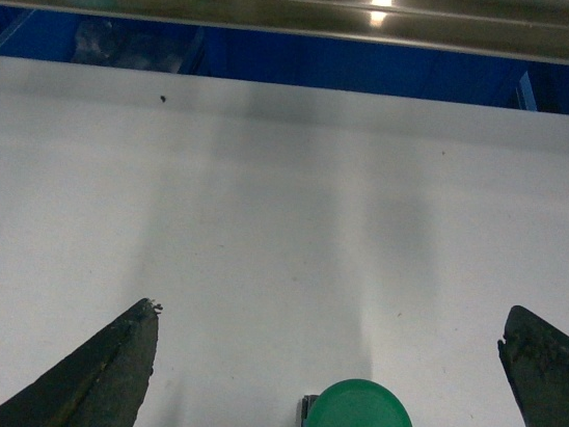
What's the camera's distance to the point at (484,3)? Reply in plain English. Depth: 20.4 cm.
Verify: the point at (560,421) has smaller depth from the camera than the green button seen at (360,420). yes
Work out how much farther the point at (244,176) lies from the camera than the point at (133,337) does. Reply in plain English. The point at (244,176) is farther by 19.2 cm.
